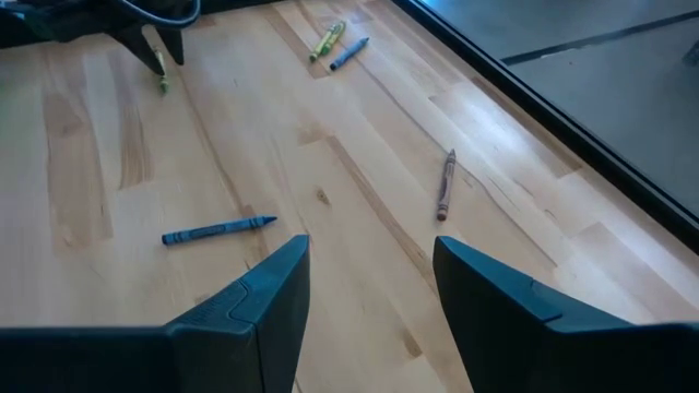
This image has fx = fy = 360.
A person facing toward the camera: which side of the brown crayon at (x=445, y=187) is the blue crayon at (x=216, y=230) on for them, right or left?
(A) right
(B) left
=> A
Does the right side of the frame lie nearer to the blue crayon at (x=216, y=230) than the left side does?
(A) no
(B) yes
=> A
